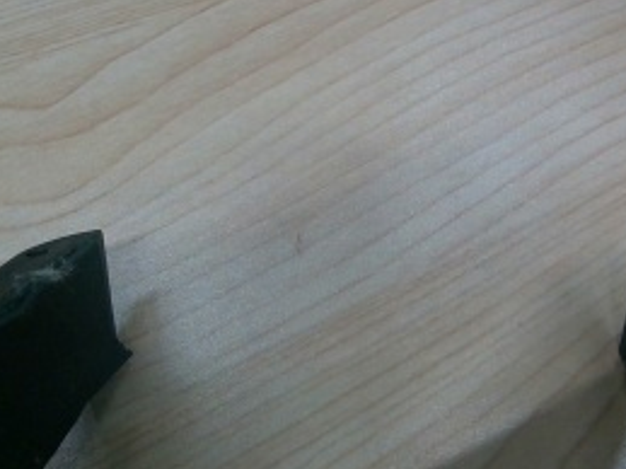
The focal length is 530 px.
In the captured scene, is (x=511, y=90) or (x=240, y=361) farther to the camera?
(x=511, y=90)

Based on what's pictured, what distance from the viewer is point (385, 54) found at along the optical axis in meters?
0.126

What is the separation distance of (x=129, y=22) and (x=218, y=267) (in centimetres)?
7.0

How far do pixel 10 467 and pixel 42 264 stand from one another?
2.6 centimetres

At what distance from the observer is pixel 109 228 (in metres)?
0.107

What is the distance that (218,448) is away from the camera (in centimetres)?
9.0

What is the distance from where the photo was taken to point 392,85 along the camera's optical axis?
12.2 centimetres

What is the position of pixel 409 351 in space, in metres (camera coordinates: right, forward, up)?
(0.018, 0.096, -0.022)

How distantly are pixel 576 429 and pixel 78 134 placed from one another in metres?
0.116

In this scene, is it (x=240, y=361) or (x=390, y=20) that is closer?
(x=240, y=361)

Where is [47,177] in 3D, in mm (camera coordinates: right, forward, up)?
(-57, 112, 12)

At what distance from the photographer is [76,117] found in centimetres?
11.9

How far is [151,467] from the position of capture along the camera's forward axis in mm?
88

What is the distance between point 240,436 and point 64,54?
0.098 m

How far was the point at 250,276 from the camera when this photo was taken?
0.103 m

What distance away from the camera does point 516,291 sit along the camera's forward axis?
10.1 cm

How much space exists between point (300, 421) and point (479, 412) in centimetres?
3.2

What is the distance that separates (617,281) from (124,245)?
9.8 cm

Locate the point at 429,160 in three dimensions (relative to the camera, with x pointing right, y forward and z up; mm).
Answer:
(25, 114, 16)

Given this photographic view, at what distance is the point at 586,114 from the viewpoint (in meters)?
0.119
